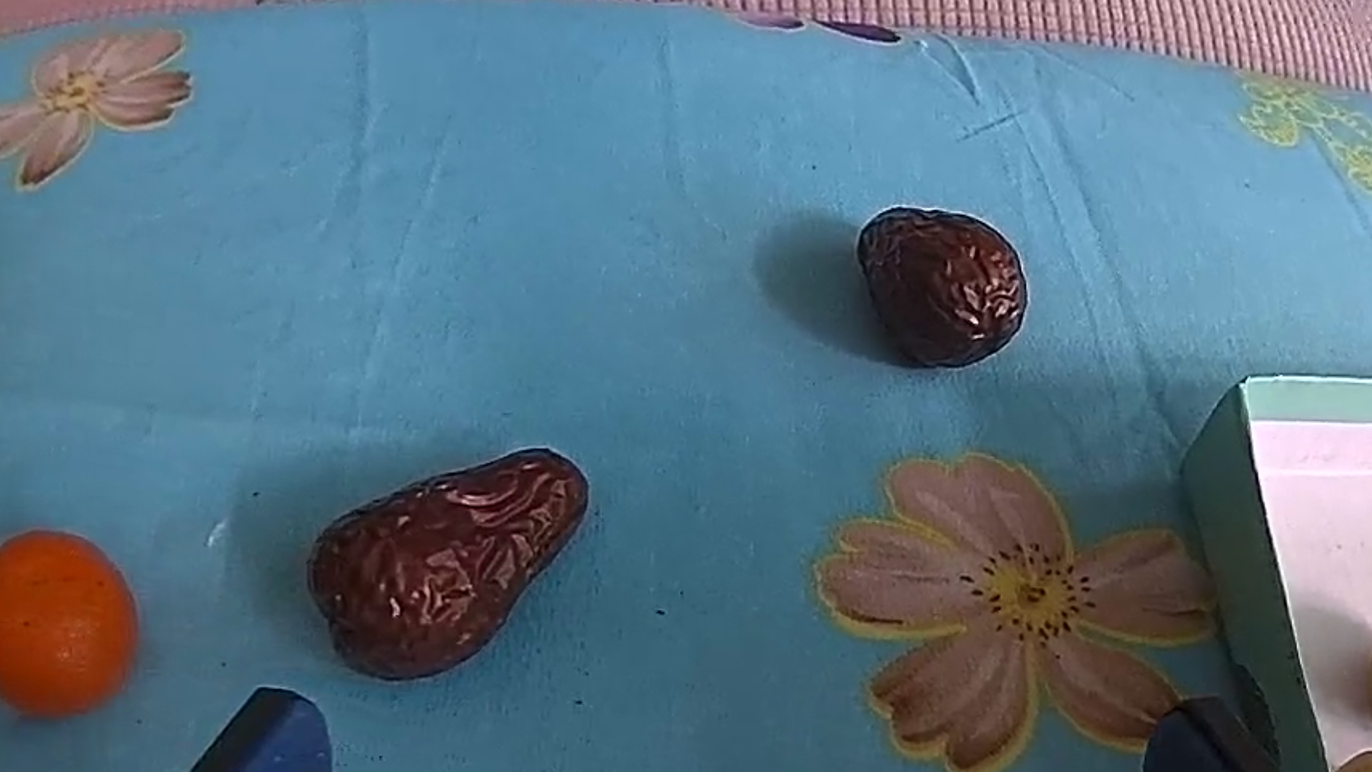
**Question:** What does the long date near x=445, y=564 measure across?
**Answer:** 2.9 cm

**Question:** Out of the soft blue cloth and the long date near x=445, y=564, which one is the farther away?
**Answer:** the soft blue cloth

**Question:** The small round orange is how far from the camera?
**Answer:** 14.1 cm

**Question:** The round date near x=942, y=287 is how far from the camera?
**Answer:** 20.6 cm

